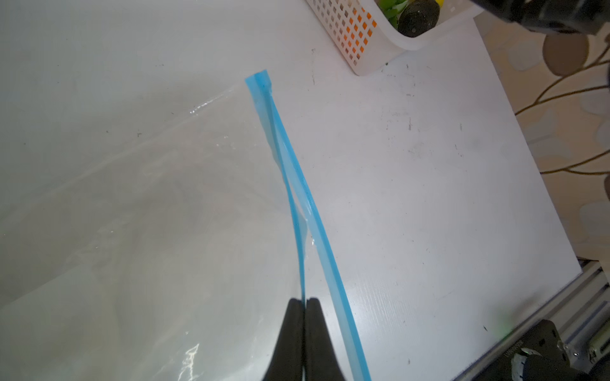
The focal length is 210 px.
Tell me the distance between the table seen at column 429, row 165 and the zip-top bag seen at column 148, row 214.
15.4 inches
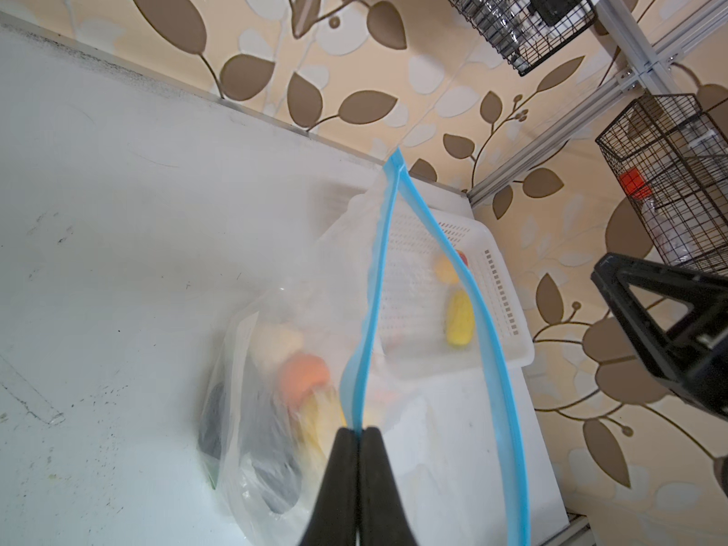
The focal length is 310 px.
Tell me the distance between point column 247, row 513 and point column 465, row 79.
28.1 inches
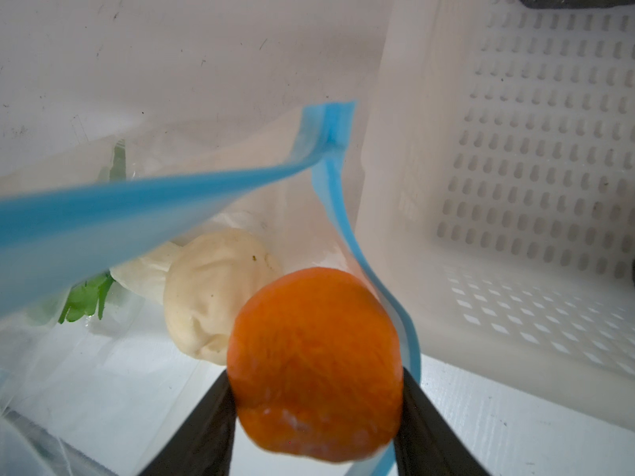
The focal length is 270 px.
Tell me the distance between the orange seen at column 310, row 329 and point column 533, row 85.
8.8 inches
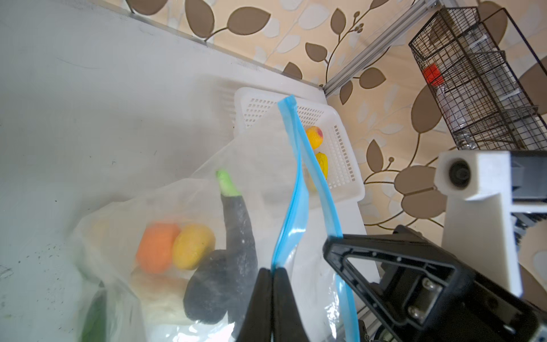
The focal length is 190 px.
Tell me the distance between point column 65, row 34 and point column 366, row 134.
32.0 inches
